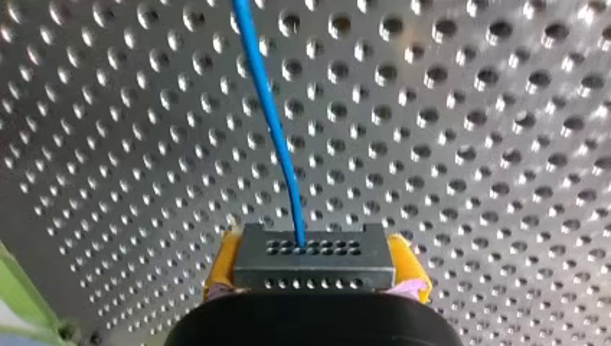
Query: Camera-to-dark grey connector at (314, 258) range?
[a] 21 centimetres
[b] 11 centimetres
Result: [b]
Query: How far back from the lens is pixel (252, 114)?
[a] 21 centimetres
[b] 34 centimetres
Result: [a]
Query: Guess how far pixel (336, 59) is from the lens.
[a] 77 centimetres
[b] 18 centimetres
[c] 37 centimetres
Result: [b]
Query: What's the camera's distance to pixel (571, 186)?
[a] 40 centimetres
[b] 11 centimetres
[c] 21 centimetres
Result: [c]
